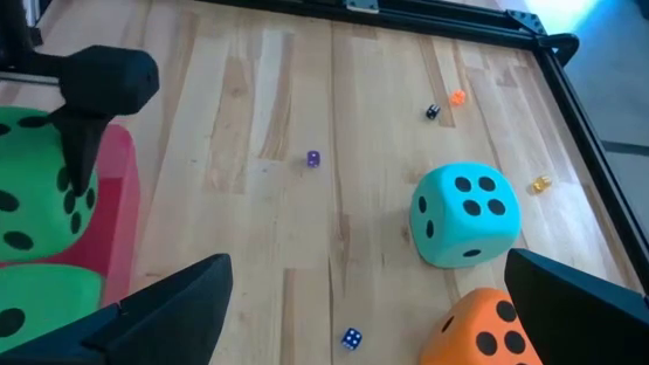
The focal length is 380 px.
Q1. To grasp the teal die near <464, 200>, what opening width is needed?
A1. 10.3 cm

